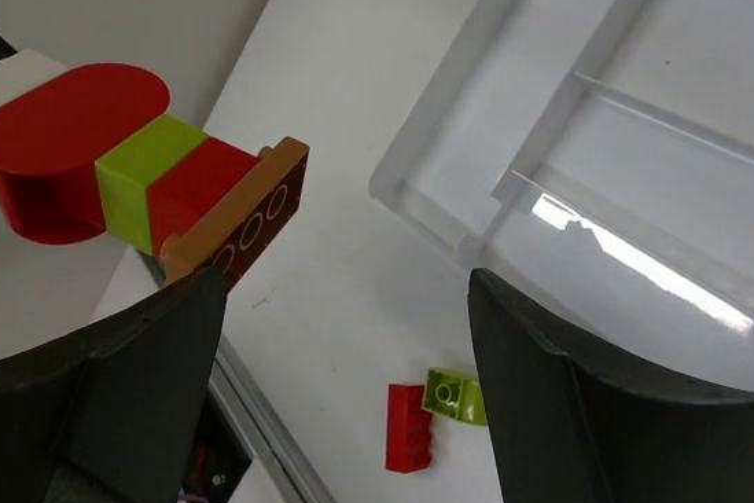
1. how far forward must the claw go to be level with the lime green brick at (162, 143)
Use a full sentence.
Counting only the direction the gripper points, the lime green brick at (162, 143) is ahead of the jaw tips by 4.4 cm.
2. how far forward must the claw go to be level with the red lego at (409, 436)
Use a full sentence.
Counting only the direction the gripper points, the red lego at (409, 436) is ahead of the jaw tips by 4.9 cm.
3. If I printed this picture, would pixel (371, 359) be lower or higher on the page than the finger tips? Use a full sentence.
In the picture, pixel (371, 359) appears lower than the finger tips.
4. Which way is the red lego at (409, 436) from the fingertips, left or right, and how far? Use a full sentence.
Measured left/right from the fingertips, the red lego at (409, 436) sits 3.9 cm right.
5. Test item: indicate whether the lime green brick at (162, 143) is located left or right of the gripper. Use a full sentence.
With the gripper as reference, the lime green brick at (162, 143) sits to the left.
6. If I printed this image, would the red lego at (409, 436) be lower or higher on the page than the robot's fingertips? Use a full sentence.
The red lego at (409, 436) is lower in the image.
